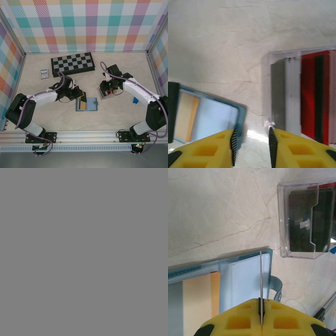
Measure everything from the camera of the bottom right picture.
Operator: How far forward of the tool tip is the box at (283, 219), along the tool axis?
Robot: Approx. 0.145 m.
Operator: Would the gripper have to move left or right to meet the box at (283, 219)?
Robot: Hmm, right.
